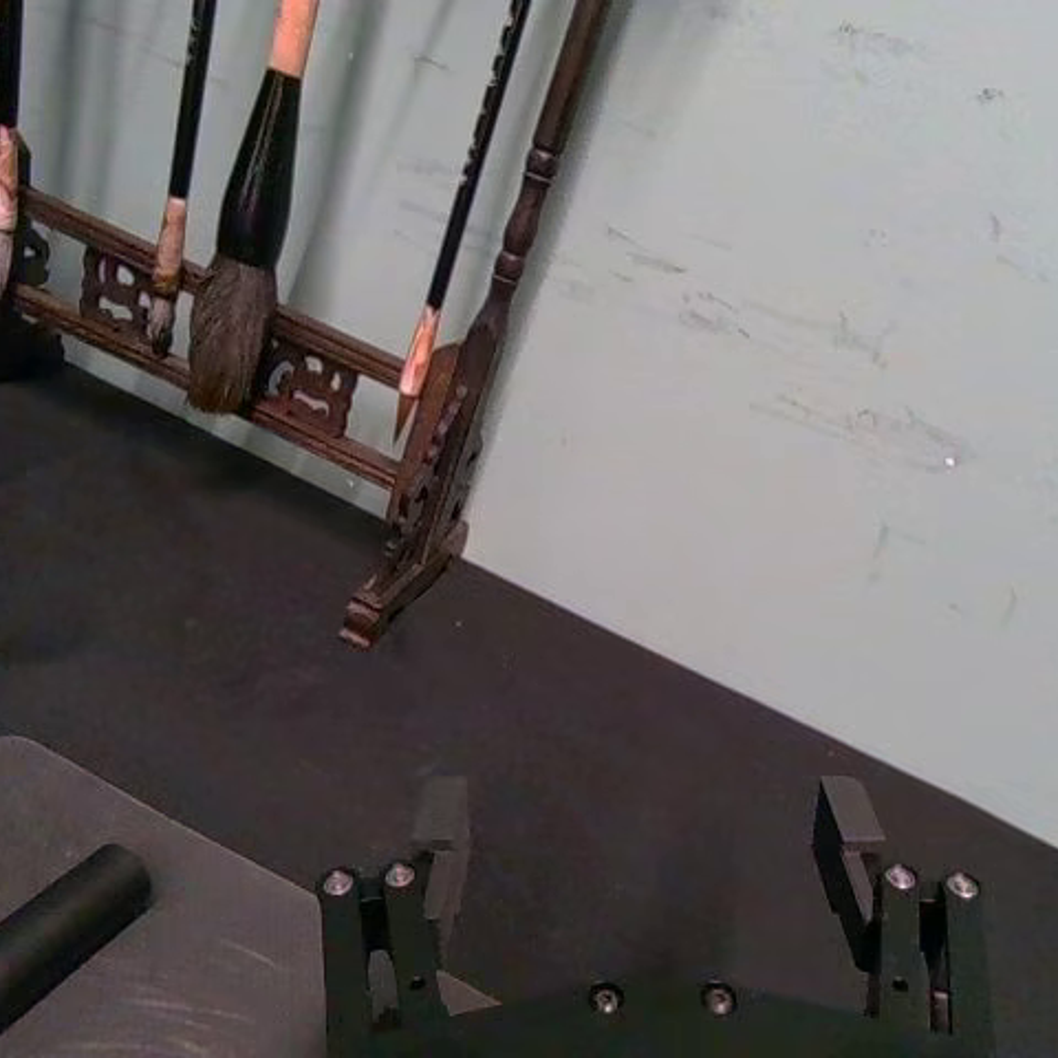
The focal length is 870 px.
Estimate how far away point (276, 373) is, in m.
0.388
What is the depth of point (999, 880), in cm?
37.6
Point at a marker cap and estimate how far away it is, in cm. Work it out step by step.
Position in the image: (36, 937)
Edge pixels: (26, 904), (73, 968)
Apparent span = sqrt((73 - 26)^2 + (968 - 904)^2) = 79 px
Real span ≈ 2.0 cm
Depth = focal length * real span / apparent span = 870 * 2.0 / 79 = 22.0 cm
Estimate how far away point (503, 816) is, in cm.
31.2
